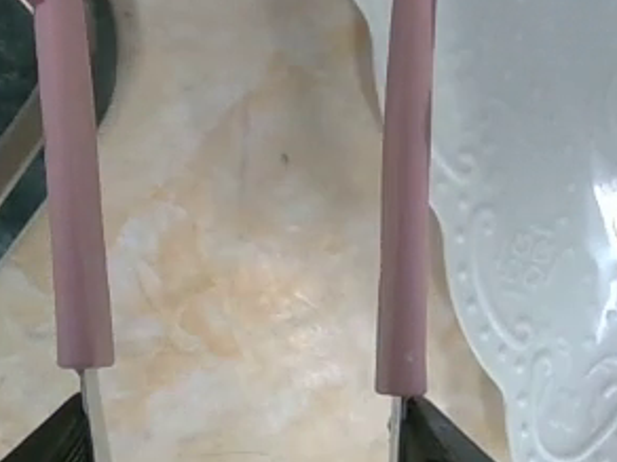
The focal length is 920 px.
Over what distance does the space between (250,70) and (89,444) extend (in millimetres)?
148

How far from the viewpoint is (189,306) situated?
0.865 feet

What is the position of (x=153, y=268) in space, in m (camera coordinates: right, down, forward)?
(-0.045, 0.011, 0.260)

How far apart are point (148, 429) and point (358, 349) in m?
0.068

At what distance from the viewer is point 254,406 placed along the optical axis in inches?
10.78

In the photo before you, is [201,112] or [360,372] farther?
[360,372]

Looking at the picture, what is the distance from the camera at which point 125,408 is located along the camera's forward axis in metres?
0.269

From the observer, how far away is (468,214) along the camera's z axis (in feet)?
0.825

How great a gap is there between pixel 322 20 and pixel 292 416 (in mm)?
116

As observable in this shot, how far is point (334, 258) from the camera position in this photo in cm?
26.6

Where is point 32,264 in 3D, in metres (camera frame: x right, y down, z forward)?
(-0.079, 0.010, 0.255)

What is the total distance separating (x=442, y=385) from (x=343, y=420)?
0.032 metres

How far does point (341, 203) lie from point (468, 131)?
40 mm

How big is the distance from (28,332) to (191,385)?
0.165 ft

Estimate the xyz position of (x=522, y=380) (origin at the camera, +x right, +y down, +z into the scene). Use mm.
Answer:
(61, 44, 265)

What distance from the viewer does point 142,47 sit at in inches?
9.64

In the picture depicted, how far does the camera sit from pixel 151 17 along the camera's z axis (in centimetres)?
24.4

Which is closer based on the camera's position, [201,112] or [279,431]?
[201,112]

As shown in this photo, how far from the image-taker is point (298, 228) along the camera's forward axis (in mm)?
262

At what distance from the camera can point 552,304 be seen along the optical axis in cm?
27.0
